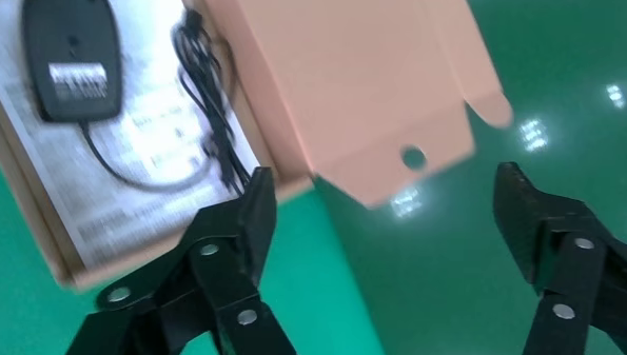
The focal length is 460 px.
Of the spot at pixel (514, 48) and the spot at pixel (547, 335), which sits deeper in the scene? Answer in JSON.
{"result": "spot at pixel (514, 48)"}
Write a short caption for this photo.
Black corded device in an open cardboard box
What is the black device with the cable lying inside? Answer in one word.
box
depth from camera for the mouse near (71, 44)
[centimetres] Answer in JSON.
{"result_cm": 34.2}
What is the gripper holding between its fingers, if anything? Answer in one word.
nothing
